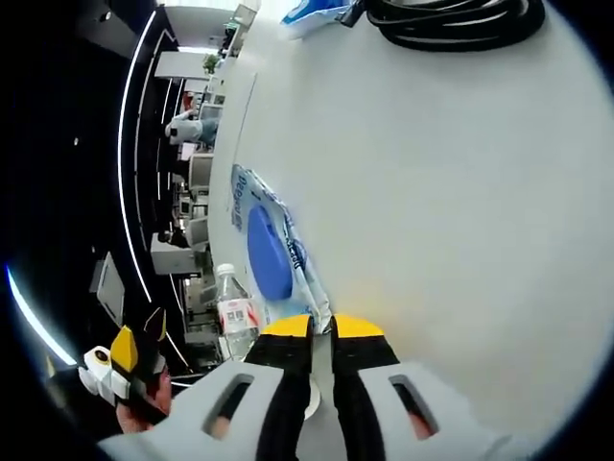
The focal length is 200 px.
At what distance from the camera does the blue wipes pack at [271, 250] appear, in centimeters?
I'd estimate 17.4 centimeters.
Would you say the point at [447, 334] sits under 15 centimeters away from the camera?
yes
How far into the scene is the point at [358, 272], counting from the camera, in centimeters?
Close to 10.4 centimeters.
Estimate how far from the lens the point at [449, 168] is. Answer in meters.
I'd say 0.062 meters.
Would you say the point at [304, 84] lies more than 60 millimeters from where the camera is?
yes
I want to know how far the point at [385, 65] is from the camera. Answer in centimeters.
Somewhere near 7.9 centimeters.
